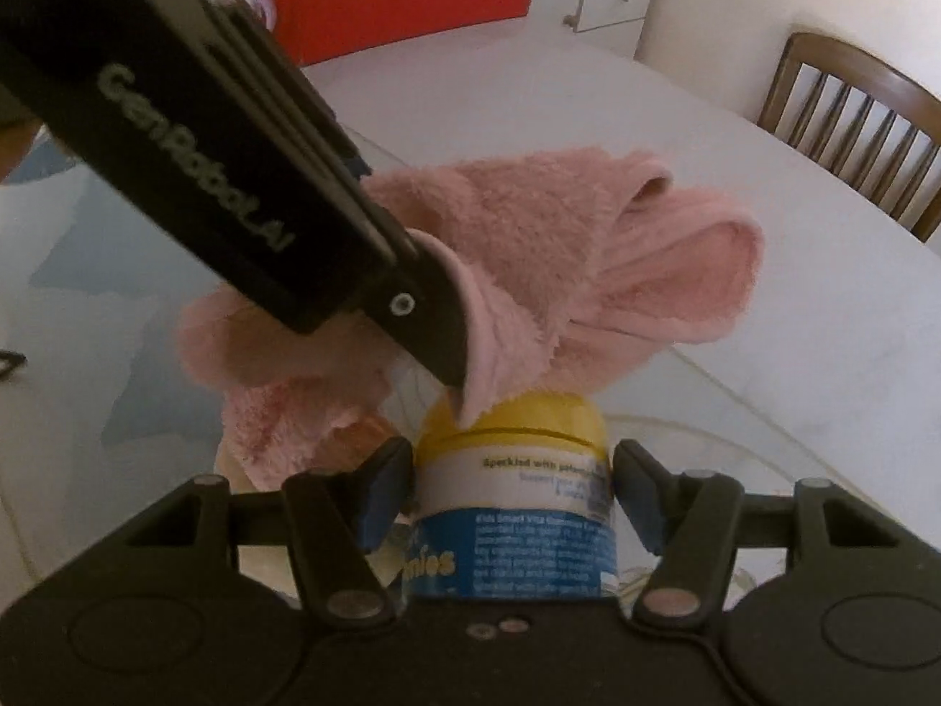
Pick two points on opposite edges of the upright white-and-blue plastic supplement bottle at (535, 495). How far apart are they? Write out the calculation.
Physical span ≈ 4.7 cm
Opposite edges: (415, 494), (611, 497)
Span in pixels = √((611 - 415)² + (497 - 494)²) = 196 px
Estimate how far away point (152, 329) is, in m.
0.21
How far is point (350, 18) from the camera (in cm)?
39.5
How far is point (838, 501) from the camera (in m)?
0.07
